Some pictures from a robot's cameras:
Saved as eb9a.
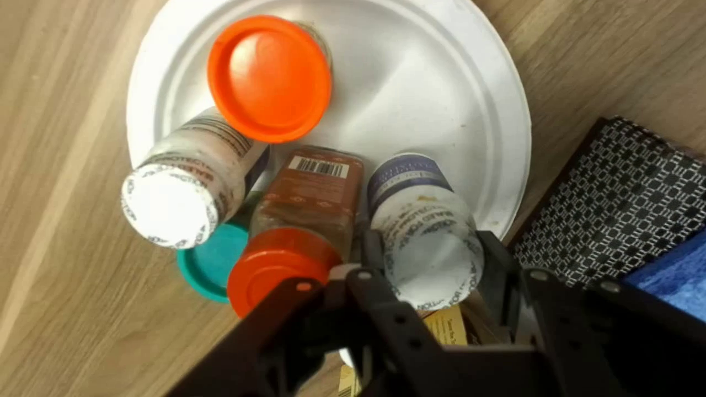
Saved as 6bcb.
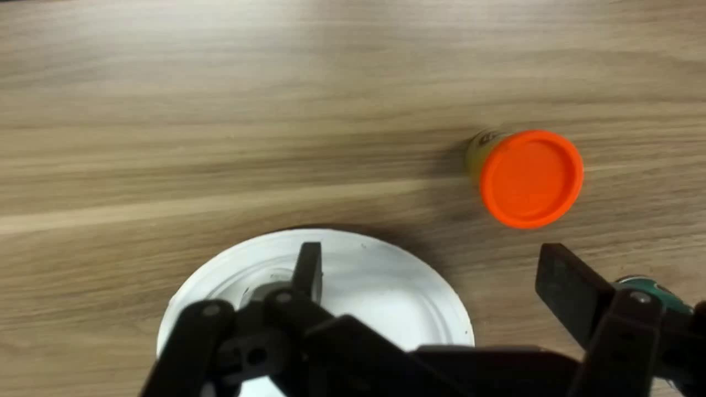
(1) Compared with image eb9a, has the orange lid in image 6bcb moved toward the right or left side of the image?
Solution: right
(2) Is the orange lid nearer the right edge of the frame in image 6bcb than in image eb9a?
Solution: yes
